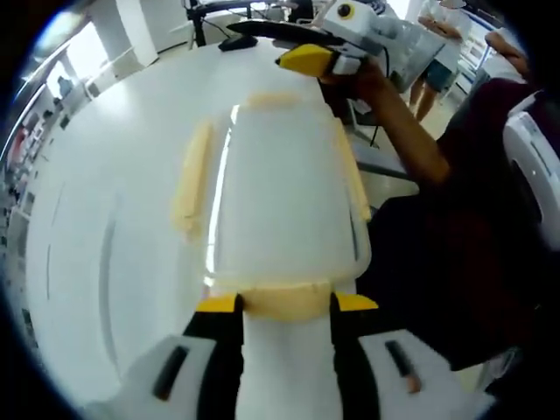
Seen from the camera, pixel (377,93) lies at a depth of 227 millimetres.
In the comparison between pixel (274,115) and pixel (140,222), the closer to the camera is pixel (140,222).
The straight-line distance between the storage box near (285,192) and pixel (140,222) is 153 millimetres.
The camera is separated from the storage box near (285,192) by 157 millimetres.
